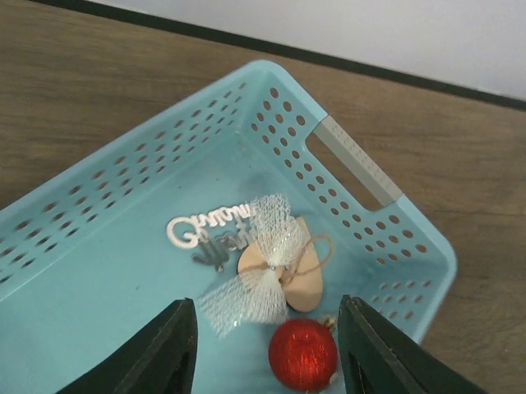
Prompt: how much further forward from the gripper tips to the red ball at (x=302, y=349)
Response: 83 millimetres.

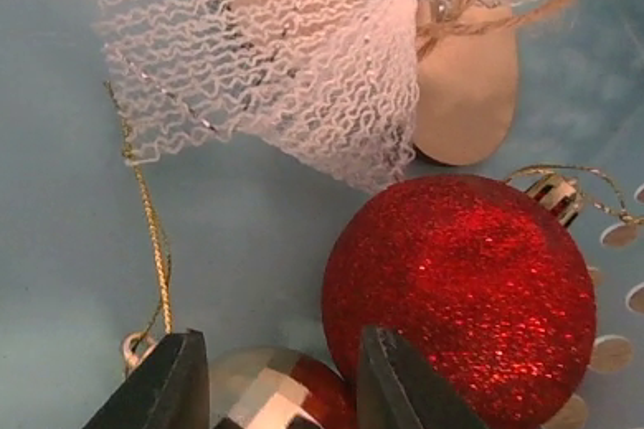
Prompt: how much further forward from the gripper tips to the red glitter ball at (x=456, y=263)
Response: 14 millimetres.

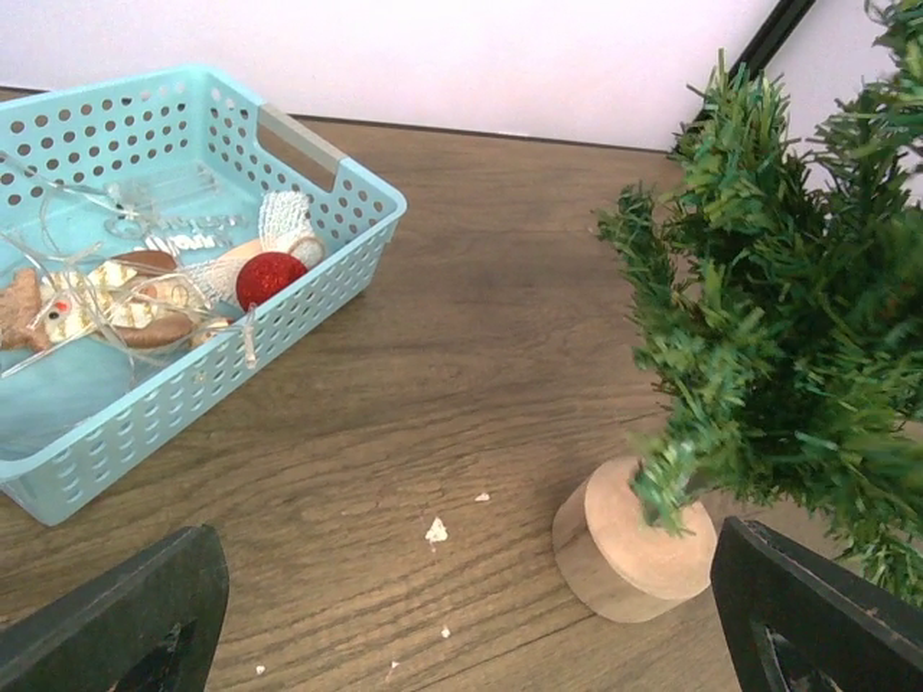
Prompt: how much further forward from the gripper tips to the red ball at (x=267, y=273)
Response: 271 millimetres.

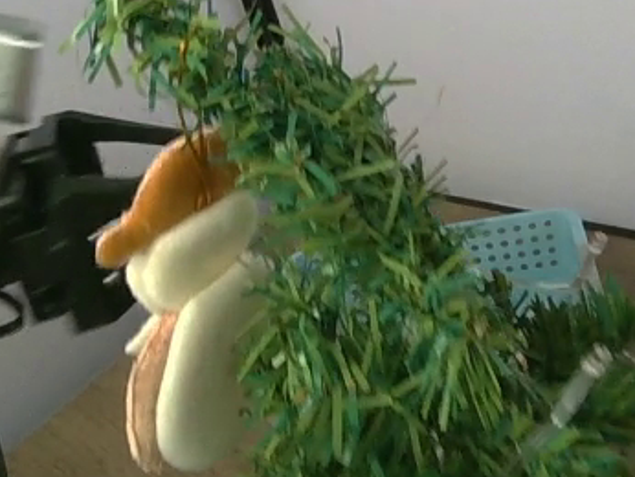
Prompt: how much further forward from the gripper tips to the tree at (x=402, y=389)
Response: 75 millimetres.

